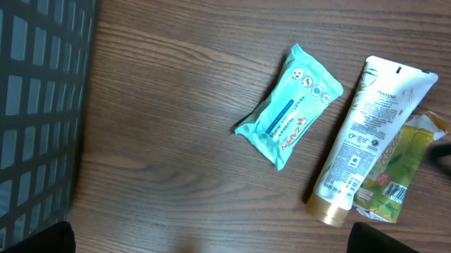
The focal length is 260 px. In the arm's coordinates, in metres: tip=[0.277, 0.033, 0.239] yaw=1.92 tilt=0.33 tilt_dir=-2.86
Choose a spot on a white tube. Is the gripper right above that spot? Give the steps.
White tube: pixel (395, 84)
Going straight down, the gripper lands at: (202, 146)
Gap right in the image ≈ 0.230 m
Gap up in the image ≈ 0.081 m
Image right, in the arm's axes = (cos(yaw), sin(yaw)) = (cos(1.92), sin(1.92)) = (-0.342, 0.940)
Image up, in the arm's axes = (-sin(yaw), cos(yaw)) = (-0.940, -0.342)
Move = gap right × image right + gap up × image up = 0.230 × (-0.342, 0.940) + 0.081 × (-0.940, -0.342) = (-0.155, 0.188) m
New position = tip + move = (0.277, 0.033) + (-0.155, 0.188) = (0.122, 0.221) m
Distance to move = √((-0.155)² + 0.188²) = 0.244 m
Lined up (within 0.02 m)? 0.244 ≥ 0.02, so no
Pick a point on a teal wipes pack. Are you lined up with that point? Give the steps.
Teal wipes pack: pixel (308, 88)
Going straight down, the gripper lands at: (202, 146)
Gap right in the image ≈ 0.123 m
Gap up in the image ≈ 0.074 m
Image right, in the arm's axes = (cos(yaw), sin(yaw)) = (cos(1.92), sin(1.92)) = (-0.342, 0.940)
Image up, in the arm's axes = (-sin(yaw), cos(yaw)) = (-0.940, -0.342)
Move = gap right × image right + gap up × image up = 0.123 × (-0.342, 0.940) + 0.074 × (-0.940, -0.342) = (-0.112, 0.090) m
New position = tip + move = (0.277, 0.033) + (-0.112, 0.090) = (0.165, 0.123) m
Distance to move = √((-0.112)² + 0.090²) = 0.144 m
Lined up (within 0.02 m)? 0.144 ≥ 0.02, so no
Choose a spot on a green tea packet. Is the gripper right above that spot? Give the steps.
Green tea packet: pixel (383, 190)
Going straight down, the gripper lands at: (202, 146)
Gap right in the image ≈ 0.212 m
Gap up in the image ≈ -0.044 m
Image right, in the arm's axes = (cos(yaw), sin(yaw)) = (cos(1.92), sin(1.92)) = (-0.342, 0.940)
Image up, in the arm's axes = (-sin(yaw), cos(yaw)) = (-0.940, -0.342)
Move = gap right × image right + gap up × image up = 0.212 × (-0.342, 0.940) + (-0.044) × (-0.940, -0.342) = (-0.031, 0.214) m
New position = tip + move = (0.277, 0.033) + (-0.031, 0.214) = (0.246, 0.247) m
Distance to move = √((-0.031)² + 0.214²) = 0.216 m
Lined up (within 0.02 m)? 0.216 ≥ 0.02, so no
